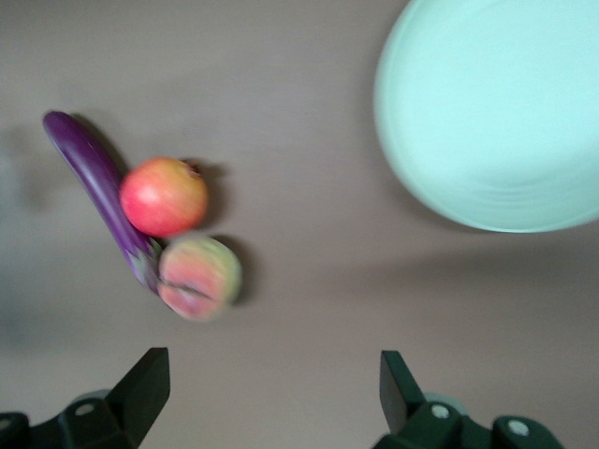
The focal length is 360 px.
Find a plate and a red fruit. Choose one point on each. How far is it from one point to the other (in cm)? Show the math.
Plate: at (488, 83), depth ≈ 30.3 cm
Red fruit: at (163, 192), depth ≈ 33.5 cm
Offset across the image ≈ 29.9 cm
Depth offset = 33.5 − 30.3 = 3.2 cm
Total distance = √(offset across the image² + depth offset²) = √(29.9² + 3.2²) = 30.1 cm
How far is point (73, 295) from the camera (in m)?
0.47
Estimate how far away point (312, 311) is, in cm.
39.1
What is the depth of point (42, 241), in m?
0.46
